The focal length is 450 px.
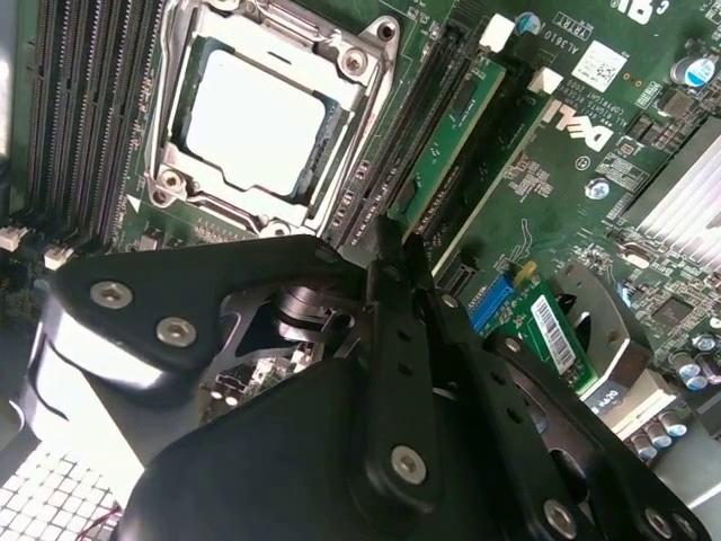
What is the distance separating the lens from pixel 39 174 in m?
0.18

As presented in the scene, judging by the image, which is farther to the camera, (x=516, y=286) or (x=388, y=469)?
(x=516, y=286)

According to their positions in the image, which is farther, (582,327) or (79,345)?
(582,327)

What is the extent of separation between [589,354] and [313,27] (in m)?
0.13

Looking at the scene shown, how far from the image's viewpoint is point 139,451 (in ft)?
0.22

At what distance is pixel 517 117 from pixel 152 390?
0.12 meters

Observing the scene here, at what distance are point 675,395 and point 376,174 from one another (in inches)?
6.54

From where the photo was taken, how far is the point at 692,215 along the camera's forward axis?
15.1 centimetres

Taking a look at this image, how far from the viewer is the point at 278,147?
0.530 feet

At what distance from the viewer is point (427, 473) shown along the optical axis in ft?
0.21

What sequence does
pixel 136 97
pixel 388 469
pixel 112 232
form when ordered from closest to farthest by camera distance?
pixel 388 469 → pixel 136 97 → pixel 112 232

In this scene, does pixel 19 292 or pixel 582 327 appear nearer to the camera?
pixel 582 327

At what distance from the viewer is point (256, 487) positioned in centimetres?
6.0

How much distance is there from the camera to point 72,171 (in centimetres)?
18.4

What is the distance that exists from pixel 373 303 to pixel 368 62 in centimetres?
8.6

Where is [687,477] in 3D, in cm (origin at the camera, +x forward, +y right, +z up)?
(20.5, 15.3, -9.8)

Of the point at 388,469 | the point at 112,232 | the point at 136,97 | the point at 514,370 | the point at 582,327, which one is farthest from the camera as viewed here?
the point at 112,232

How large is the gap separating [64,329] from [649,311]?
0.20m

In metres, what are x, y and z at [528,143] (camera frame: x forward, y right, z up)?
(0.158, 0.061, 0.044)

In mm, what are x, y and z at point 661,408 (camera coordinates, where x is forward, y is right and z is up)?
(189, 130, -61)

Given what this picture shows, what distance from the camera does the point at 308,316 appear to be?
4.46 inches

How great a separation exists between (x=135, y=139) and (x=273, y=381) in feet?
0.42

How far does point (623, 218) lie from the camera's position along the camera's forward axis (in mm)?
167
